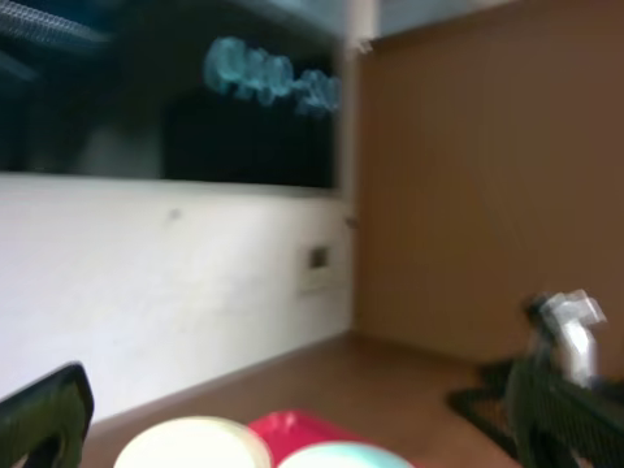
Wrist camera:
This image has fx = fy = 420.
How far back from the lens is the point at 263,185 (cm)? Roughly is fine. 93
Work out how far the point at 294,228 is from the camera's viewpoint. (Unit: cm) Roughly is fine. 102
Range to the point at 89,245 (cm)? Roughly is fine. 64
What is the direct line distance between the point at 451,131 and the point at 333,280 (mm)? 484
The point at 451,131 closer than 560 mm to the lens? no
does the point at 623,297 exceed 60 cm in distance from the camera yes
